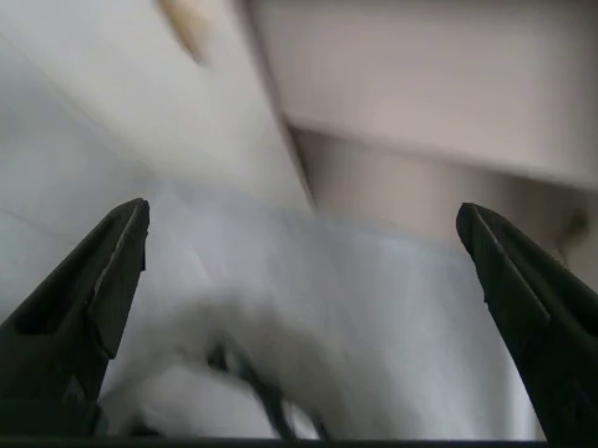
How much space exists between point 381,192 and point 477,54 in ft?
1.015

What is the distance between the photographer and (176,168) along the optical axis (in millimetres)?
793

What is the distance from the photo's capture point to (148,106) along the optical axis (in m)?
0.567

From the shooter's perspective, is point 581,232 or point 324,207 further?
point 324,207

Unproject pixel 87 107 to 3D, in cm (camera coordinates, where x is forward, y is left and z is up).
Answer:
(64.8, 34.5, 19.0)

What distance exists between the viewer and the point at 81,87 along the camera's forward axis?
1.928 ft

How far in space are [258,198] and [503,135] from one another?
441 mm

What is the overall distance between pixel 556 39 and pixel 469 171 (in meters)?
0.287

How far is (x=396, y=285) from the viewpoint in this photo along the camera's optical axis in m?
0.843

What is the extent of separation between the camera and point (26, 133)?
0.650m

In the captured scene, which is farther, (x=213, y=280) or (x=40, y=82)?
(x=213, y=280)

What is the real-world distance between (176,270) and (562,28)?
0.815 meters

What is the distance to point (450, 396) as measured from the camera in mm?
771

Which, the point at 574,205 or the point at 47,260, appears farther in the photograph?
the point at 47,260

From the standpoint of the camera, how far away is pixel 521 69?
0.488m

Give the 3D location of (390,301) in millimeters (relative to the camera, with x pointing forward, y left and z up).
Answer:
(836, -182, -156)

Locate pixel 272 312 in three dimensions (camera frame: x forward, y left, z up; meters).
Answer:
(0.872, 0.058, -0.189)

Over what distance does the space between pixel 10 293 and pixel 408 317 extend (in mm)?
748

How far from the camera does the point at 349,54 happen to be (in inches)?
20.96

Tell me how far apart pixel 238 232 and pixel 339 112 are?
49.7 cm

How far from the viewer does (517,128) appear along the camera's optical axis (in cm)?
46.7
